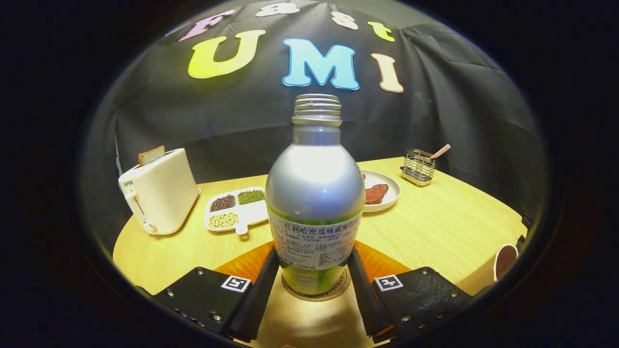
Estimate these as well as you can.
**Question:** Distance, the uncapped silver aluminium bottle at (314, 193) to the round coaster at (314, 294) (cm)?
**Answer:** 14.3 cm

**Question:** What is the true 3D distance from the surface at (337, 247) to the plate at (393, 186) (cm)?
**Answer:** 33.0 cm

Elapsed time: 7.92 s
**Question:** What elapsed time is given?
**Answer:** The elapsed time given is 7.92 s.

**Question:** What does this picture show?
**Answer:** A fisheye view shows a gripper around an open silver and green bottle on a wooden table, with a toaster, food dishes and a wire basket nearby, and colourful letters on a dark curtain behind.

**Question:** Which is the closer of the two, the uncapped silver aluminium bottle at (314, 193) or the surface at (436, 151)?
**Answer:** the uncapped silver aluminium bottle at (314, 193)

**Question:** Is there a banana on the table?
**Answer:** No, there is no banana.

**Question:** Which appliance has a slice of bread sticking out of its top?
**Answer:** Toaster

